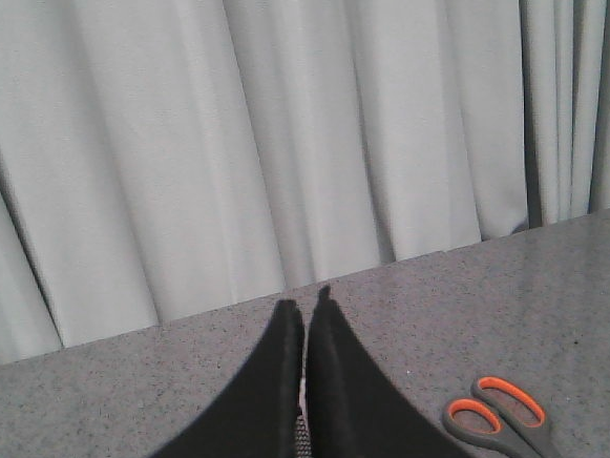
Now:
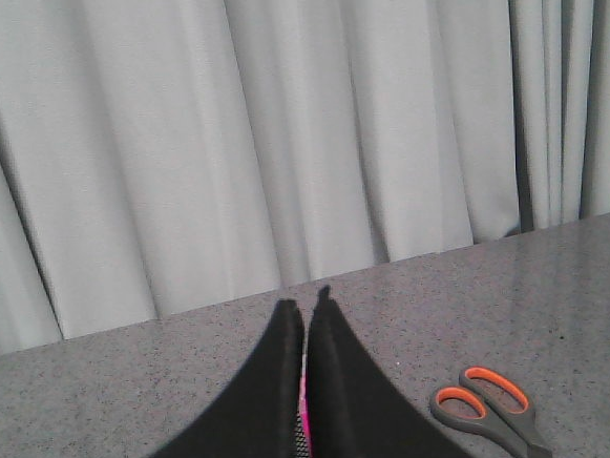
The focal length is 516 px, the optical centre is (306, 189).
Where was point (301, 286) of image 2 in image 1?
[306, 288]
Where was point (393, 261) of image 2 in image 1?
[399, 260]
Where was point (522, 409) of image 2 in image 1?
[538, 422]
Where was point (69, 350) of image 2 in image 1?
[70, 359]
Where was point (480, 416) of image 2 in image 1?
[494, 430]
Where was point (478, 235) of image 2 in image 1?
[485, 232]
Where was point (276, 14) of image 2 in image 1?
[276, 9]
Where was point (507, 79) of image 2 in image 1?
[516, 71]
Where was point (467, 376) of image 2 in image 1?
[480, 386]
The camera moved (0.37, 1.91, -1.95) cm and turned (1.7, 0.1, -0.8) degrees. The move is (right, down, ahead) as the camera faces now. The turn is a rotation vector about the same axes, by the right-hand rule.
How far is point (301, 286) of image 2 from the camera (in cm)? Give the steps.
Same point in image 1: (306, 288)
Lens distortion: small
Without the rotation = (306, 288) rotated by (-1.7, -0.1, 0.8) degrees = (304, 304)
Disparity in y = 304 - 286 = 18 px
Pixels from centre = 304 - 189 = 115 px
Depth = (focal length * move down - pixels from centre * move ahead) / disparity = (516 * 1.91 - 115 * (-1.95)) / 18 = (985.56 - (-224.25)) / 18 = 1209.81 / 18 = 67.2 cm
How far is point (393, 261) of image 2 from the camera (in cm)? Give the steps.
Same point in image 1: (399, 260)
Lens distortion: small
Without the rotation = (399, 260) rotated by (-1.7, -0.1, 0.8) degrees = (397, 277)
Disparity in y = 277 - 261 = 16 px
Pixels from centre = 277 - 189 = 88 px
Depth = (focal length * move down - pixels from centre * move ahead) / disparity = (516 * 1.91 - 88 * (-1.95)) / 16 = (985.56 - (-171.6)) / 16 = 1157.16 / 16 = 72.3 cm
